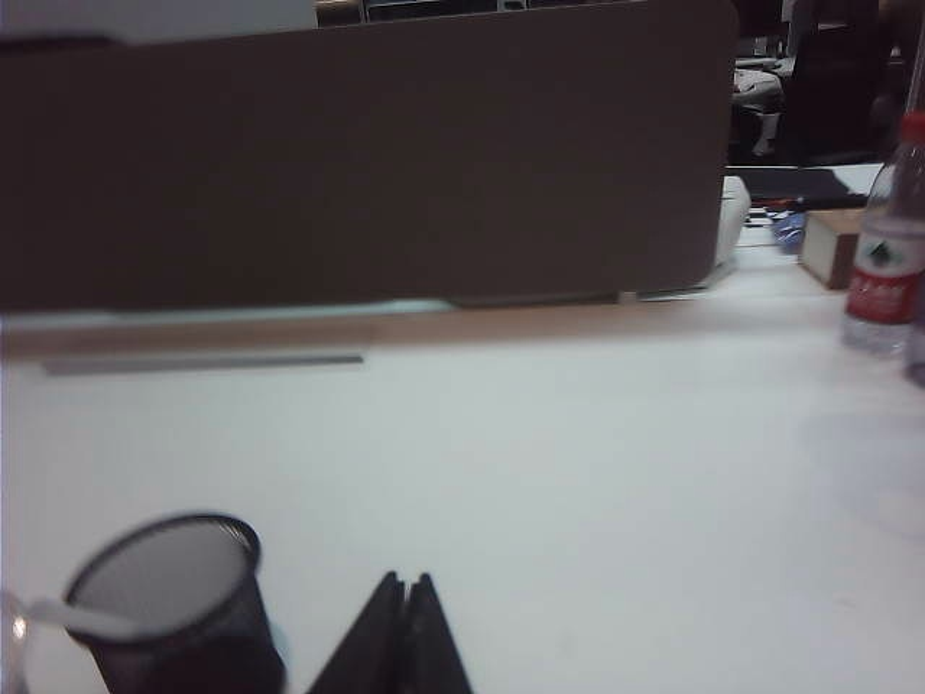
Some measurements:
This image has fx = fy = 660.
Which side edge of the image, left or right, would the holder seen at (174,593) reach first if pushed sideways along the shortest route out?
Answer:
Left.
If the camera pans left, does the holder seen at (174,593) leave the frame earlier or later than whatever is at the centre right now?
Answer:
Later.
